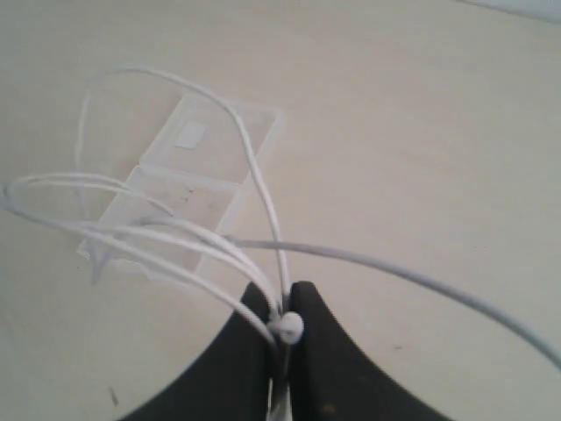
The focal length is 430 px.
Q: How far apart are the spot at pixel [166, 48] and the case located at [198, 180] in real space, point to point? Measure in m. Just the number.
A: 0.219
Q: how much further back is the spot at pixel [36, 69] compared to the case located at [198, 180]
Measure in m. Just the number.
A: 0.158
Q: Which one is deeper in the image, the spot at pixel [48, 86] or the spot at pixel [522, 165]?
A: spot at pixel [48, 86]
